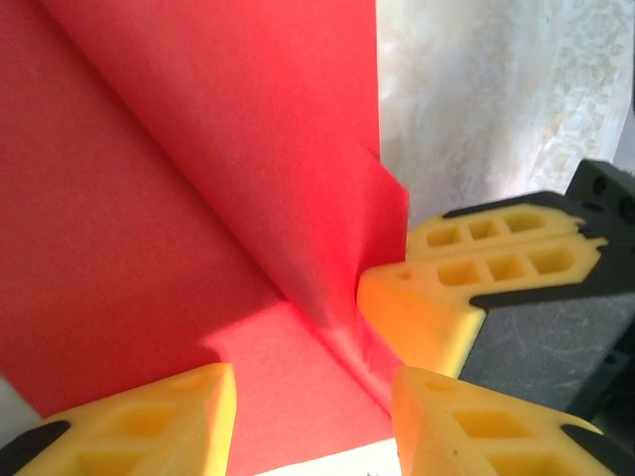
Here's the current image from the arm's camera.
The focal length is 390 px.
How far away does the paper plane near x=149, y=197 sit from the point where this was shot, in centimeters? Approximately 7 centimeters.
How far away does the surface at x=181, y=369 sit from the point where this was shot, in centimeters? Approximately 8 centimeters.
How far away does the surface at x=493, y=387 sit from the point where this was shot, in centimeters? Approximately 9 centimeters.
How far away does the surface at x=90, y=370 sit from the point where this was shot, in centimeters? Approximately 7 centimeters.
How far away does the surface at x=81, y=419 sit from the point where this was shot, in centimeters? Approximately 6 centimeters.
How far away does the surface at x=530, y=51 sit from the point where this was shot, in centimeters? Approximately 18 centimeters.
